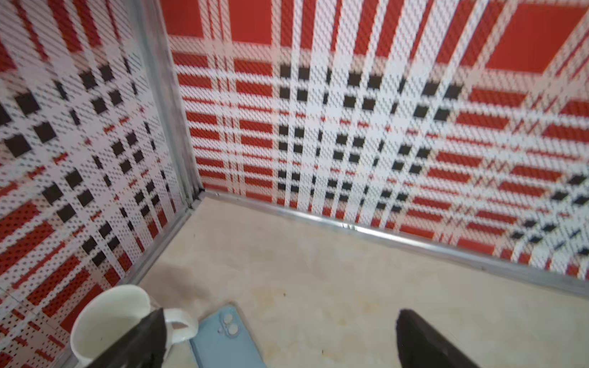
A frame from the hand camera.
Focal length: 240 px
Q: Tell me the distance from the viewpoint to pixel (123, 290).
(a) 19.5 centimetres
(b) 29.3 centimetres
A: (b)
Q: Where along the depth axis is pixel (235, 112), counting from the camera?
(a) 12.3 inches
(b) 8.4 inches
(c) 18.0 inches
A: (c)
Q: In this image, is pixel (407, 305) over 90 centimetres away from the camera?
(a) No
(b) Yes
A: (a)
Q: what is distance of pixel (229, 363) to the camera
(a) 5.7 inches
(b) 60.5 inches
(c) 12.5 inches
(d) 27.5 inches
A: (c)
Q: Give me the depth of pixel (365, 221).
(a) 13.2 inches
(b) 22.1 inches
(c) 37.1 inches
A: (b)
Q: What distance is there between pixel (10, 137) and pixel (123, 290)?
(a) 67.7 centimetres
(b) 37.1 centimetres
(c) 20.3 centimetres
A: (c)
